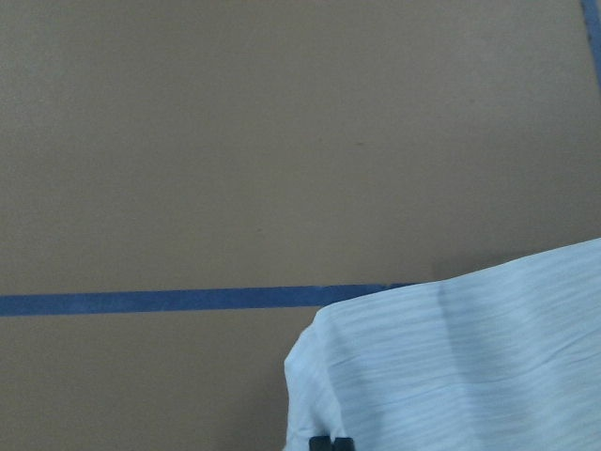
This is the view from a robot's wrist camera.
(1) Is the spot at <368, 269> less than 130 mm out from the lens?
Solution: No.
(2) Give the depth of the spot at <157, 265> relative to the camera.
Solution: Approx. 207 mm.
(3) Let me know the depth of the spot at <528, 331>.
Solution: Approx. 199 mm.
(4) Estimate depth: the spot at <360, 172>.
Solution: Approx. 222 mm.
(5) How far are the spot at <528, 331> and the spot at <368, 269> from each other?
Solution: Approx. 77 mm.
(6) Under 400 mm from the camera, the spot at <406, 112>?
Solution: Yes.
